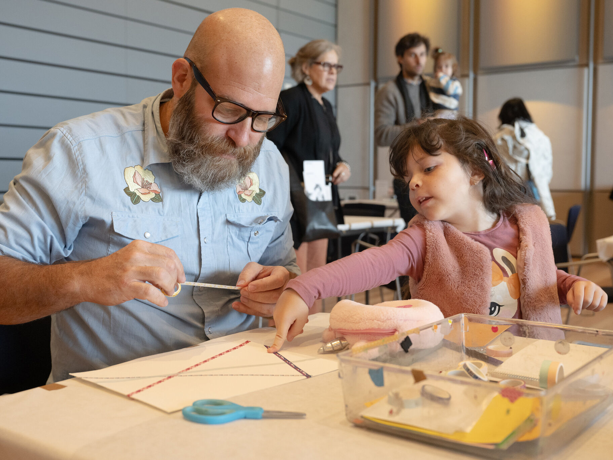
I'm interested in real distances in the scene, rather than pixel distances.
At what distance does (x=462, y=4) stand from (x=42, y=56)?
16.9ft

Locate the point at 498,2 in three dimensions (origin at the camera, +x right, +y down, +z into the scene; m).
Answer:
(2.38, -2.82, 7.00)

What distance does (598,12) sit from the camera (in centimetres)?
653

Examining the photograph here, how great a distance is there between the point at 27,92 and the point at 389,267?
4328 millimetres

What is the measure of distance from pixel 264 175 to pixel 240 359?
2.14 feet

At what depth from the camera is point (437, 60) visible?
429 cm

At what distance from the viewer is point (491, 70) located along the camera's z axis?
7.17m

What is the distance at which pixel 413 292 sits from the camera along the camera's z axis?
1.38 m

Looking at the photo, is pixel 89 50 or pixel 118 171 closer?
pixel 118 171

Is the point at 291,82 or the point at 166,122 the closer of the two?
the point at 166,122

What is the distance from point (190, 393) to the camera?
0.77 m

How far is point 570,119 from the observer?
6756 mm

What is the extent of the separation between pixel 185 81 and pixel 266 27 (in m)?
0.23

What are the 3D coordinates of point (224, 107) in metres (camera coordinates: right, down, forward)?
(-0.18, -0.27, 1.24)

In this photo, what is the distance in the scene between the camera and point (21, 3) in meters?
4.49

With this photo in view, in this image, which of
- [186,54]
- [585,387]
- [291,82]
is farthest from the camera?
[291,82]

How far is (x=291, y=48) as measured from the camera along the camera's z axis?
23.7ft

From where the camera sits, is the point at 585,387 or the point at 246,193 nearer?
the point at 585,387

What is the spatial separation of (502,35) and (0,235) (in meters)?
7.06

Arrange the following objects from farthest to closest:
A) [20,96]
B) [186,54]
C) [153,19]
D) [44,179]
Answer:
[153,19], [20,96], [186,54], [44,179]

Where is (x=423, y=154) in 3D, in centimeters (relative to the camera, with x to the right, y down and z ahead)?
(28, -18, 135)

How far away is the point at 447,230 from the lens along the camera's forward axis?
4.47ft

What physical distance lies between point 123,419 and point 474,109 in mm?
7307
